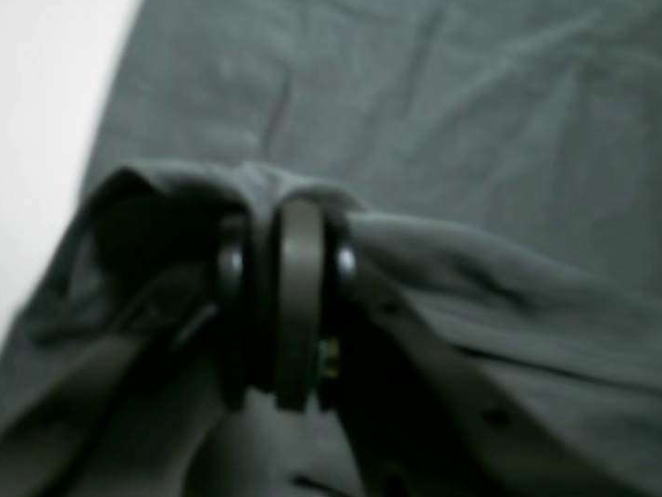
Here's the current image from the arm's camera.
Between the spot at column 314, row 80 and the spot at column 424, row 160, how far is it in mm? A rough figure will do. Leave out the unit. 55
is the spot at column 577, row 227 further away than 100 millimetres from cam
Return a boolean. true
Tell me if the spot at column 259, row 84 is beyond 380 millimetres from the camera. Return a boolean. false
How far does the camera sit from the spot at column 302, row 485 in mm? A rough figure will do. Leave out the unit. 164
